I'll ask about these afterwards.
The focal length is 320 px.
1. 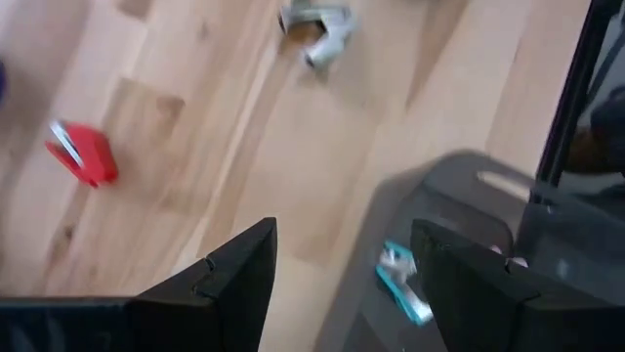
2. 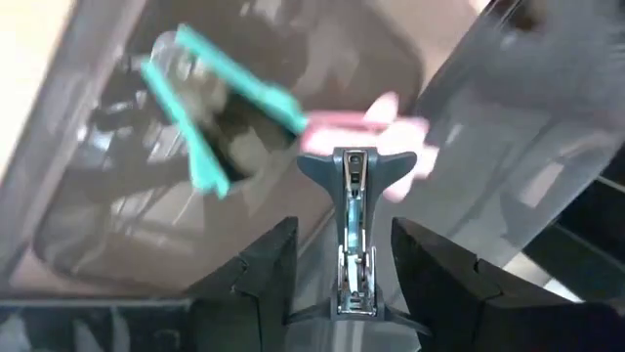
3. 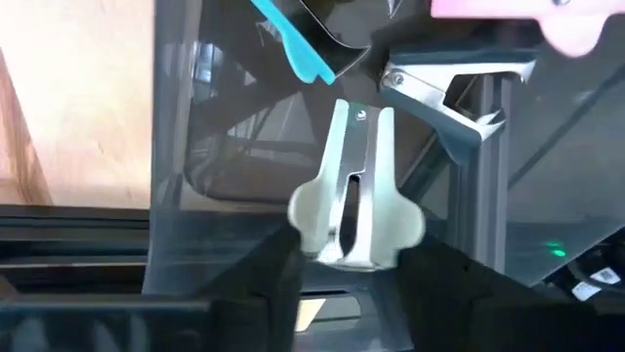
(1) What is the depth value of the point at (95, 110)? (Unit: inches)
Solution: 5.3 in
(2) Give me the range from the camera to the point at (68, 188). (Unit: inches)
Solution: 6.3 in
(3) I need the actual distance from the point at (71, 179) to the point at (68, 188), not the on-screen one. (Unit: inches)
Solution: 0.3 in
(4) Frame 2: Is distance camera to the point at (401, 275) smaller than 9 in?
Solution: Yes
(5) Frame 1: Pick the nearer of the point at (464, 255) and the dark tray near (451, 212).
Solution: The point at (464, 255)
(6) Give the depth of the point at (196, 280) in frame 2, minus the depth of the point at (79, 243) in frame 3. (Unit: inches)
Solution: 1.1 in
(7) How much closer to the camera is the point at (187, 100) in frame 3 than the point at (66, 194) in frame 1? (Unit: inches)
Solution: 3.3 in
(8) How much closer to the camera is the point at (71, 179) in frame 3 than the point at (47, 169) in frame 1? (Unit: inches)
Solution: 2.0 in
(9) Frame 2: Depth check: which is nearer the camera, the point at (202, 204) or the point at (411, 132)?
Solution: The point at (411, 132)
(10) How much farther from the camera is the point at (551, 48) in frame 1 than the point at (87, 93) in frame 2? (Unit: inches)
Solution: 5.8 in
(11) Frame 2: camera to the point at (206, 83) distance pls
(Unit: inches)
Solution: 5.0 in
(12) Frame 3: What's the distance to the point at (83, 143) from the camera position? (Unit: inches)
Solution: 5.7 in
